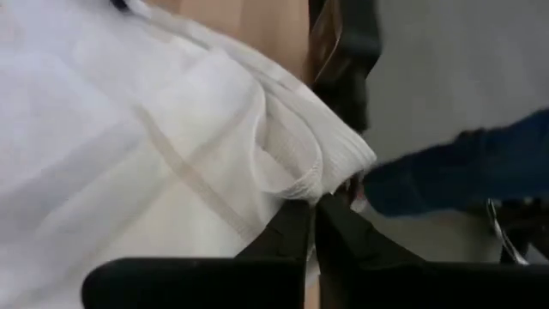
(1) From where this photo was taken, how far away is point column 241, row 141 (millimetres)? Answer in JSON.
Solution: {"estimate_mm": 134}
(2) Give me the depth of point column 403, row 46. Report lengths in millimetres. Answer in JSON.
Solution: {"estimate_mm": 1216}
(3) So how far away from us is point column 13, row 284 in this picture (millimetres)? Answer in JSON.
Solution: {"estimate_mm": 118}
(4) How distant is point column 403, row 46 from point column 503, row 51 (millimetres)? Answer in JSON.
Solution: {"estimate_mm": 551}
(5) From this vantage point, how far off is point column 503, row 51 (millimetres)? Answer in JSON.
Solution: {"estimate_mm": 1330}
